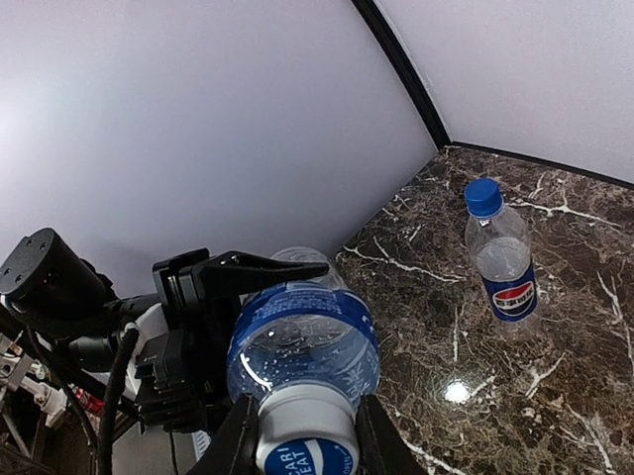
1. Would the point at (267, 457) be farther from the viewpoint than the point at (524, 101)?
nope
2. Is the camera more than 40 centimeters away from the point at (345, 276)?
yep
3. Estimate depth: the point at (139, 381). In centimetres, please. Just the number.
12.1
4. Calculate the distance from the point at (345, 276) to the point at (213, 189). In centimetres, please. Just the number.
30.1
5. distance from camera to the point at (213, 189)? In centimetres, please. Just the number.
62.2
6. How far is the point at (159, 141) from where the picture was taken? In centimetres, please. Just the number.
55.2
